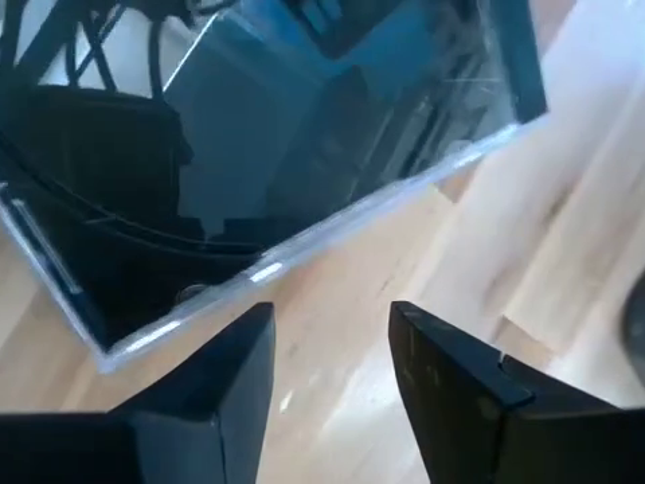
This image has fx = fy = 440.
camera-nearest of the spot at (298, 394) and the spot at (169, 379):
The spot at (169, 379)
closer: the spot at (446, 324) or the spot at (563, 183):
The spot at (446, 324)
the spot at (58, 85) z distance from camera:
0.08 m
